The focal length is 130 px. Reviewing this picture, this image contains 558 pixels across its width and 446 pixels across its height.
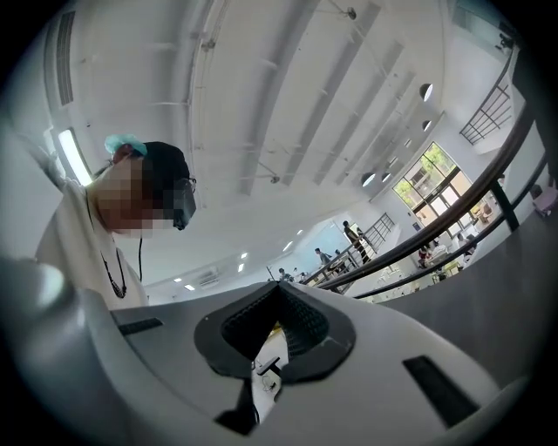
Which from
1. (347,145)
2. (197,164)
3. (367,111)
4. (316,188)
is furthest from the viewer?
(316,188)

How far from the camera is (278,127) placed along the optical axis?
188.8 centimetres

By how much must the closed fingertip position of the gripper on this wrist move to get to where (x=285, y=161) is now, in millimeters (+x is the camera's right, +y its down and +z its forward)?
(110, -1241, 2504)

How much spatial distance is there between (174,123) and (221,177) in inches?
43.47

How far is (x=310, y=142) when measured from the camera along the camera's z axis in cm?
235.4

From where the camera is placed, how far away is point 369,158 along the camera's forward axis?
11.673ft

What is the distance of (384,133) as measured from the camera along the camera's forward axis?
2768mm

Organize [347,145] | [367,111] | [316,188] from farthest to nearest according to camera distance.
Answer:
[316,188], [347,145], [367,111]

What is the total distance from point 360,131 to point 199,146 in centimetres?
343.7

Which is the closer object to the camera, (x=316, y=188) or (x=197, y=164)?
(x=197, y=164)

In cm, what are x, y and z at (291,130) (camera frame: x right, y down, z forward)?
(19.5, -156.2, 206.8)

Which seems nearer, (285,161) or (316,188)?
(285,161)

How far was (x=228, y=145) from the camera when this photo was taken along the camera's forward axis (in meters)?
1.694

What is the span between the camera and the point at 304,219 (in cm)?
298.1

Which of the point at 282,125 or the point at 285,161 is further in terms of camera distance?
the point at 285,161

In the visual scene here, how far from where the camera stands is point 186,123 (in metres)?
1.088

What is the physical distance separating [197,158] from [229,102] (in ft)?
2.733

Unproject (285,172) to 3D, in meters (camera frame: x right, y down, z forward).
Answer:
(0.111, -1.021, 2.842)

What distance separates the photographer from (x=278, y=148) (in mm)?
2244

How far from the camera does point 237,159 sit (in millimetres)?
1975

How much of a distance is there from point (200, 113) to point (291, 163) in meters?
2.010

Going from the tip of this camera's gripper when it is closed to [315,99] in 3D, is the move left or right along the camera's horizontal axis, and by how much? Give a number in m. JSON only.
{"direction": "right", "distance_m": 0.583}

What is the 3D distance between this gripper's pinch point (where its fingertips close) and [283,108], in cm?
229.3

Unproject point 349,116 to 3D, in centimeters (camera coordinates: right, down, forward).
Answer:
(145.5, -217.5, 219.2)

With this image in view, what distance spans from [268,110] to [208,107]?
787mm

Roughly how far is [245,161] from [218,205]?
3.316 ft
